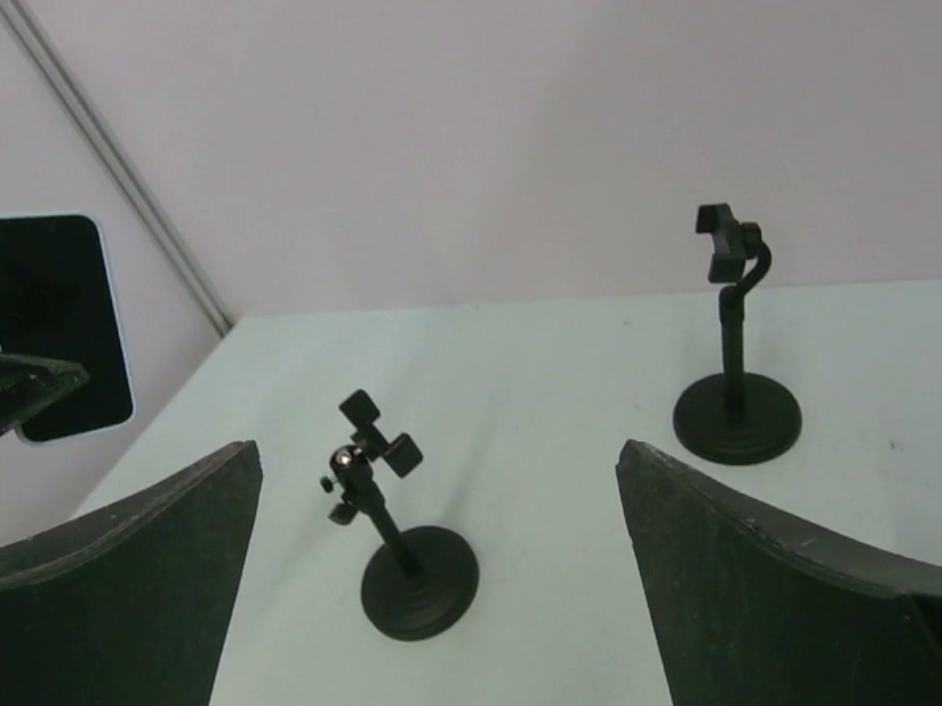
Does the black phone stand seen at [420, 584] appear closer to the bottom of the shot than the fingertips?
yes

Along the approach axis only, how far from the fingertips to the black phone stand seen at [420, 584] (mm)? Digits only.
128

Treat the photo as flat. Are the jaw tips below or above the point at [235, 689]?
above

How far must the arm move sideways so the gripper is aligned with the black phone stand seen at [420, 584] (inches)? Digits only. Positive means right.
-0.7

